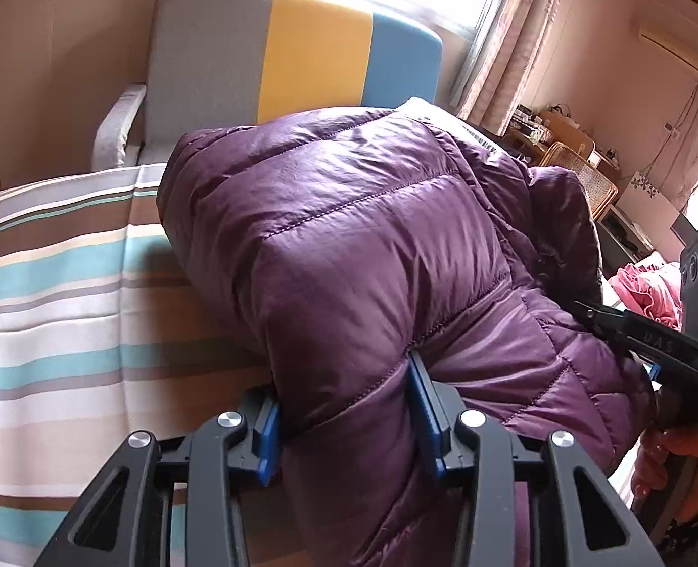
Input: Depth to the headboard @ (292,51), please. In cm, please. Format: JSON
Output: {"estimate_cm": 78.5}
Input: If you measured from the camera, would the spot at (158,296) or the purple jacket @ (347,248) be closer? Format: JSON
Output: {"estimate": "purple jacket @ (347,248)"}
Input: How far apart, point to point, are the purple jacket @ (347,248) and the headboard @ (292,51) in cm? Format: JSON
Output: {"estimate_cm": 101.0}
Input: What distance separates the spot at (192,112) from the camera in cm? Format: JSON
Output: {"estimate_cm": 76.3}
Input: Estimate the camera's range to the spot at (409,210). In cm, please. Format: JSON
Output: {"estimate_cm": 14.0}
